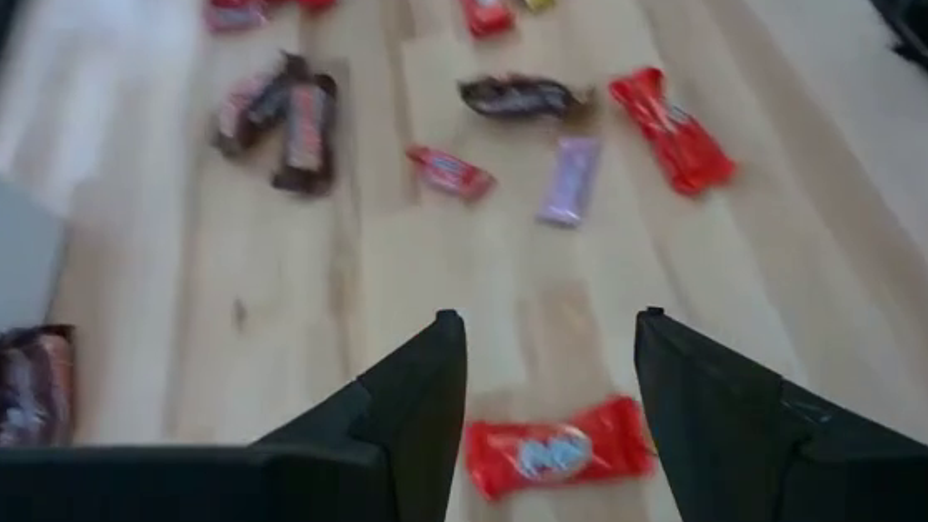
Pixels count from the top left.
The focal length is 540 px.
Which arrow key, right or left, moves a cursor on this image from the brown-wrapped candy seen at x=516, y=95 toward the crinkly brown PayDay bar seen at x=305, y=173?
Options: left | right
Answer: left
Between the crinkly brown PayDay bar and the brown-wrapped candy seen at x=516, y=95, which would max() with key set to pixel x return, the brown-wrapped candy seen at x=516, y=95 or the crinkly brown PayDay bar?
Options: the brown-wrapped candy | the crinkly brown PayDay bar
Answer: the brown-wrapped candy
